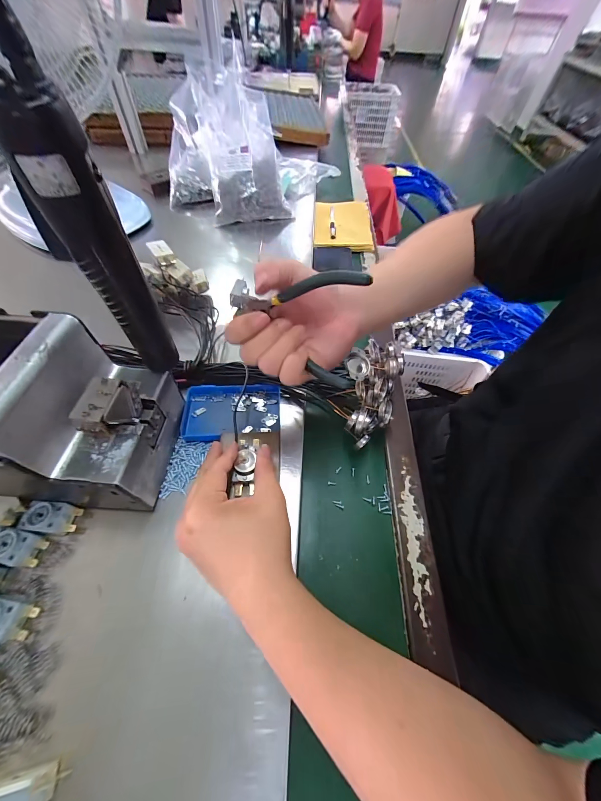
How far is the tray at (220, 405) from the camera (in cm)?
35.2
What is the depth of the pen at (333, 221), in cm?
65.2
